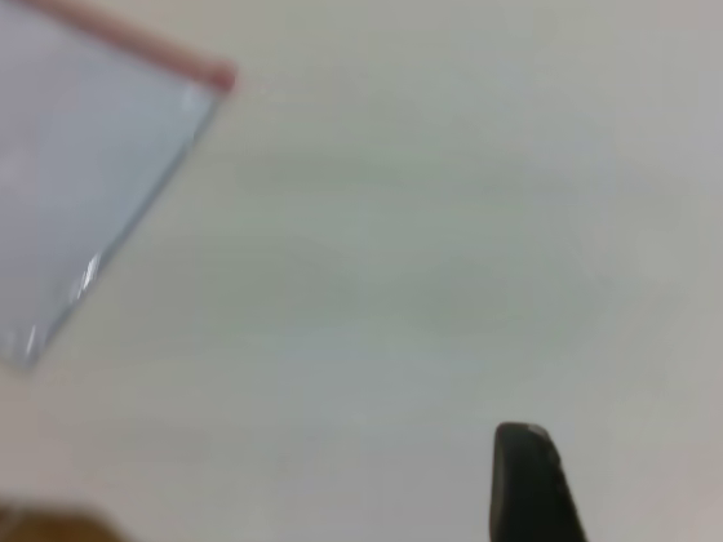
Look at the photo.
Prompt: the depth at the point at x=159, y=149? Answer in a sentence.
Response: The camera is separated from the point at x=159, y=149 by 54.4 centimeters.

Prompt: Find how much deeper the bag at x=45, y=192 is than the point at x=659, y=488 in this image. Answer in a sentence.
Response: The range offset of the bag at x=45, y=192 beyond the point at x=659, y=488 is 7.6 centimeters.

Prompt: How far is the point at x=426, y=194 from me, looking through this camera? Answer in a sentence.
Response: The distance from the camera to the point at x=426, y=194 is 53.0 centimeters.

